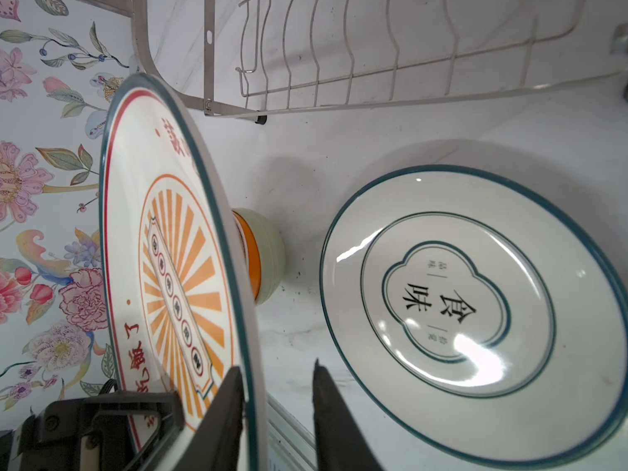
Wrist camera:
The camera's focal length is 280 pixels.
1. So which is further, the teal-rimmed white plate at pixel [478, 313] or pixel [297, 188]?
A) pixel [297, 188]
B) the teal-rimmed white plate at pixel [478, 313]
A
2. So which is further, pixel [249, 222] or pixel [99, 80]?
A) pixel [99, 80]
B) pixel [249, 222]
A
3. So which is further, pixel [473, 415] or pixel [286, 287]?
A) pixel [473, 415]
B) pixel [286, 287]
B
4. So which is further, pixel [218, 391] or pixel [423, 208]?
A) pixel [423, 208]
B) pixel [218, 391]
A
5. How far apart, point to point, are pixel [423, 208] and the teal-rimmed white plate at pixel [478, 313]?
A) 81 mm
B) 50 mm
A
